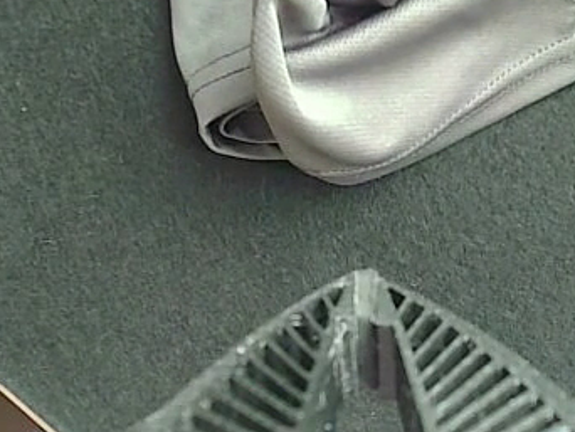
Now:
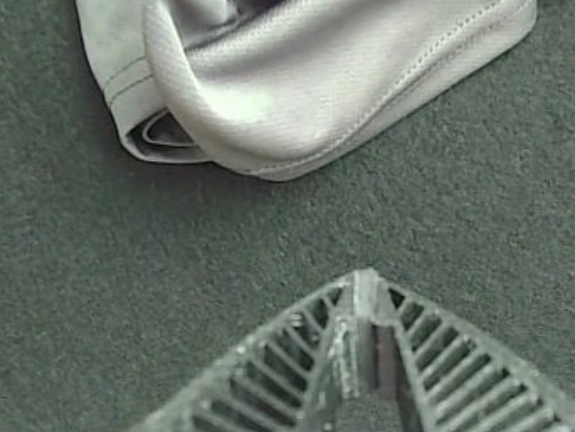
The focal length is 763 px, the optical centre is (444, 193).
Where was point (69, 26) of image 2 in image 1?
[159, 19]
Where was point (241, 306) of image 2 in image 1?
[288, 303]
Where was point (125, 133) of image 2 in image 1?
[204, 124]
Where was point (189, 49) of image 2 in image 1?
[285, 50]
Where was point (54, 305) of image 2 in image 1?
[108, 283]
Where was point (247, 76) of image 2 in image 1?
[332, 81]
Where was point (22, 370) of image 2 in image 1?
[67, 344]
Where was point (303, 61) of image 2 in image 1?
[385, 73]
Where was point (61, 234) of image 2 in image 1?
[124, 216]
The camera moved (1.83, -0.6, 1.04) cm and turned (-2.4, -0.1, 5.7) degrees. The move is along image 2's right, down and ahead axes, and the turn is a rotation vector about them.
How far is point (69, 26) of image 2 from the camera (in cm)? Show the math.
Match in image 1: (159, 19)
Lens distortion: small
Corrected for the turn = (159, 19) rotated by (2.4, 0.1, -5.7) degrees = (140, 15)
Shift in x = 140 - 69 = 71 px
Pixels from centre = 140 - 444 = -304 px
Depth = (focal length * move right - pixels from centre * move ahead) / shift = (763 * 1.83 - (-304) * 1.04) / 71 = (1396.29 - (-316.16)) / 71 = 1712.45 / 71 = 24.1 cm
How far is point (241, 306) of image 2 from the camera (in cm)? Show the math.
Match in image 1: (288, 303)
Lens distortion: small
Corrected for the turn = (288, 303) rotated by (2.4, 0.1, -5.7) degrees = (300, 285)
Shift in x = 300 - 241 = 59 px
Pixels from centre = 300 - 444 = -144 px
Depth = (focal length * move right - pixels from centre * move ahead) / shift = (763 * 1.83 - (-144) * 1.04) / 59 = (1396.29 - (-149.76)) / 59 = 1546.05 / 59 = 26.2 cm
